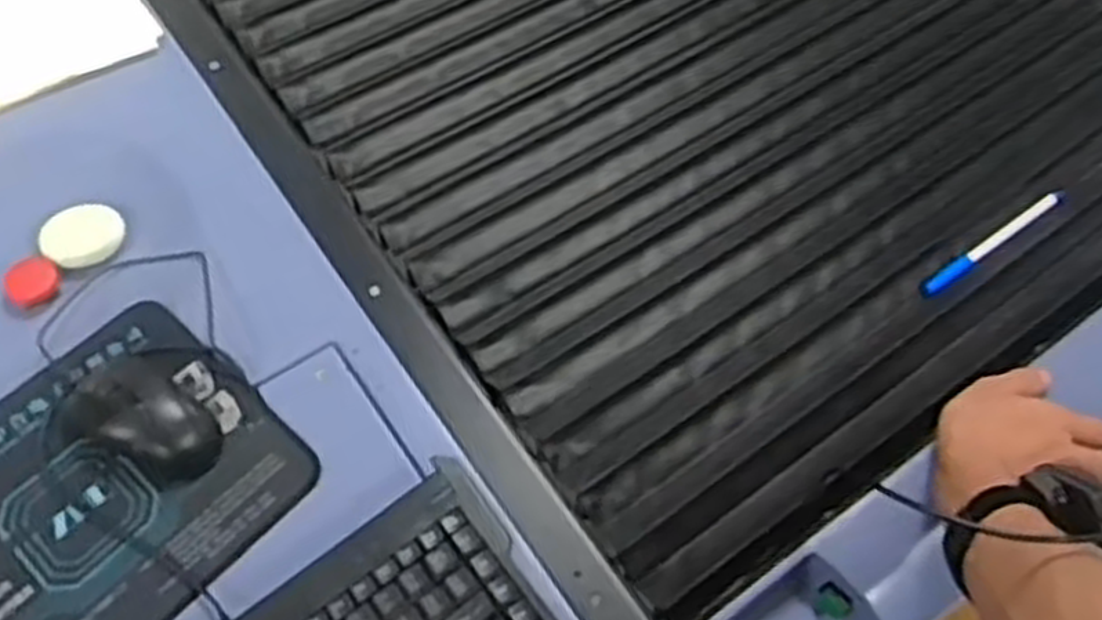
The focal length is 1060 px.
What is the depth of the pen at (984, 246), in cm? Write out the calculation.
Opposite edges: (922, 294), (1062, 192)
Actual size across the line of sight ≈ 14.2 cm
Apparent size = √((1062 - 922)² + (294 - 192)²) = 173 px
Distance = focal length · actual size / apparent size = 1060 · 14.2 / 173 = 87.0 cm
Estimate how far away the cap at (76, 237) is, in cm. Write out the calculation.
Opposite edges: (37, 235), (126, 235)
Actual size across the line of sight ≈ 7.1 cm
Apparent size = 126 - 37 = 89 px
Distance = focal length · actual size / apparent size = 1060 · 7.1 / 89 = 84.6 cm
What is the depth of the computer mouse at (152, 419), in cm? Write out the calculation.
Opposite edges: (74, 387), (220, 454)
Actual size across the line of sight ≈ 10.8 cm
Apparent size = √((220 - 74)² + (454 - 387)²) = 161 px
Distance = focal length · actual size / apparent size = 1060 · 10.8 / 161 = 71.1 cm
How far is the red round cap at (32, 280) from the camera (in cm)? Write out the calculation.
Opposite edges: (2, 282), (62, 282)
Actual size across the line of sight ≈ 4.6 cm
Apparent size = 62 - 2 = 60 px
Distance = focal length · actual size / apparent size = 1060 · 4.6 / 60 = 81.3 cm
